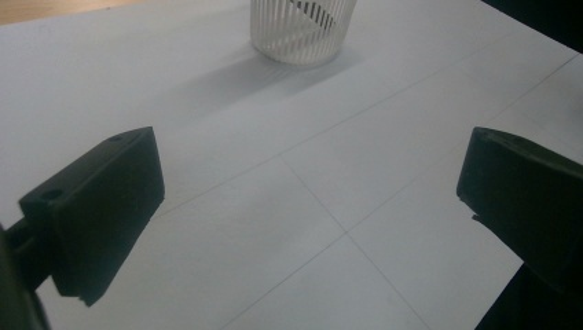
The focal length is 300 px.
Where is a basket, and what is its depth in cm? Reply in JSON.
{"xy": [303, 33], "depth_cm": 31.8}
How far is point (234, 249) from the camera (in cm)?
22.1
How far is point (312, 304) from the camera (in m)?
0.207
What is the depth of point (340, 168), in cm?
28.0
